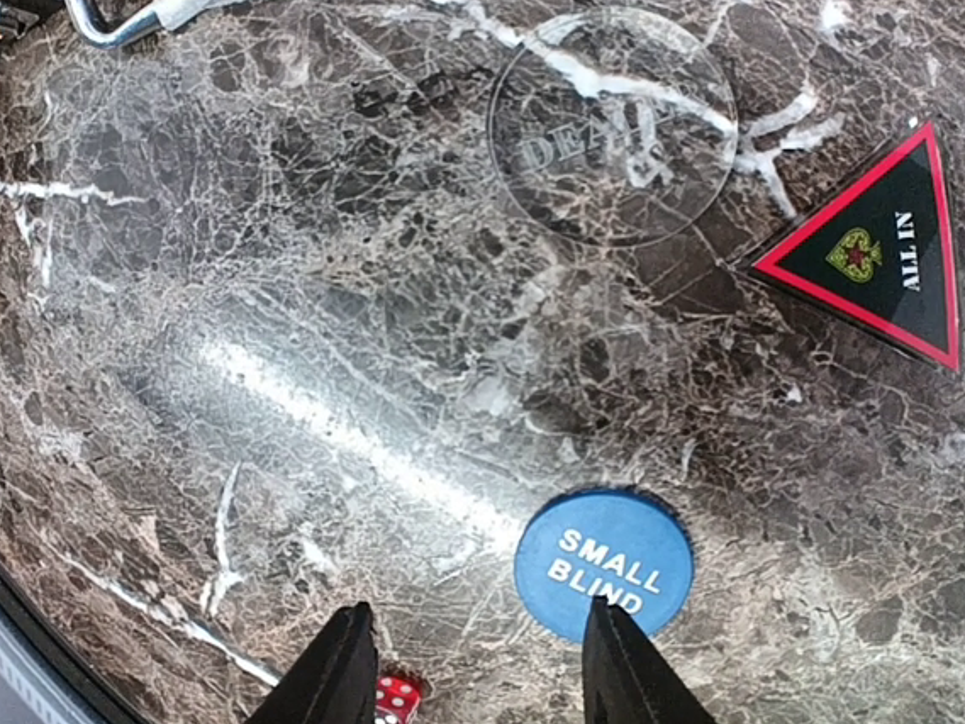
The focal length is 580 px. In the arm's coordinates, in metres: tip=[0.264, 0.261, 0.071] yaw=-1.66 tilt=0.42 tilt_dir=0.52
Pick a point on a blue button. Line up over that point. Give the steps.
Blue button: pixel (604, 567)
Spot straight below the gripper: (535, 513)
Offset right in the image ≈ 0.019 m
Offset up in the image ≈ -0.014 m
Image right, in the arm's axes = (cos(yaw), sin(yaw)) = (cos(-1.66), sin(-1.66)) = (-0.089, -0.996)
Image up, in the arm's axes = (-sin(yaw), cos(yaw)) = (0.996, -0.089)
Move = offset right * image right + offset up * image up = 0.019 * (-0.089, -0.996) + (-0.014) * (0.996, -0.089) = (-0.016, -0.018) m
Target = tip + move = (0.264, 0.261) + (-0.016, -0.018) = (0.248, 0.243) m
Distance to move = sqrt((-0.016)^2 + (-0.018)^2) = 0.024 m
Lined up already (within 0.02 m)? 0.024 >= 0.02, so no
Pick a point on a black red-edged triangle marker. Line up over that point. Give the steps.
Black red-edged triangle marker: pixel (867, 253)
Spot straight below the gripper: (535, 513)
Offset right in the image ≈ 0.080 m
Offset up in the image ≈ 0.068 m
Image right, in the arm's axes = (cos(yaw), sin(yaw)) = (cos(-1.66), sin(-1.66)) = (-0.089, -0.996)
Image up, in the arm's axes = (-sin(yaw), cos(yaw)) = (0.996, -0.089)
Move = offset right * image right + offset up * image up = 0.080 * (-0.089, -0.996) + 0.068 * (0.996, -0.089) = (0.061, -0.086) m
Target = tip + move = (0.264, 0.261) + (0.061, -0.086) = (0.325, 0.175) m
Distance to move = sqrt(0.061^2 + (-0.086)^2) = 0.105 m
Lined up already (within 0.02 m)? 0.105 >= 0.02, so no
